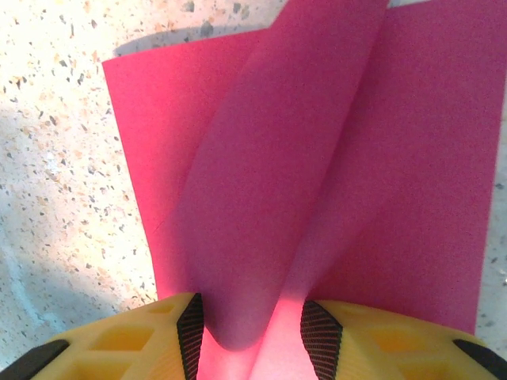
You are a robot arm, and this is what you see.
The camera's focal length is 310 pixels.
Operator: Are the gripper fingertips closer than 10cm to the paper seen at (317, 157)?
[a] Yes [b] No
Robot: [a] Yes
